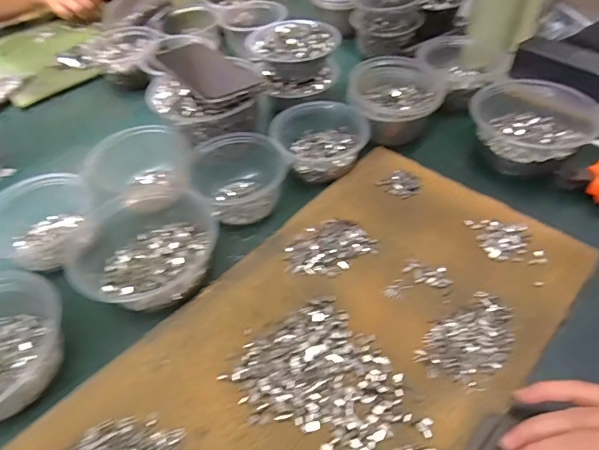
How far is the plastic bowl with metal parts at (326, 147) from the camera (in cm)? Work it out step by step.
Edges: (269, 135), (371, 135)
Actual size: about 12.7 cm
Apparent size = 371 - 269 = 102 px
Focal length: about 410 px
Depth = focal length * actual size / apparent size = 410 * 12.7 / 102 = 51.0 cm
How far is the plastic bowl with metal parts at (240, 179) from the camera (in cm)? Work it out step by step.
Edges: (190, 169), (289, 169)
Actual size: about 11.9 cm
Apparent size = 289 - 190 = 99 px
Depth = focal length * actual size / apparent size = 410 * 11.9 / 99 = 49.3 cm
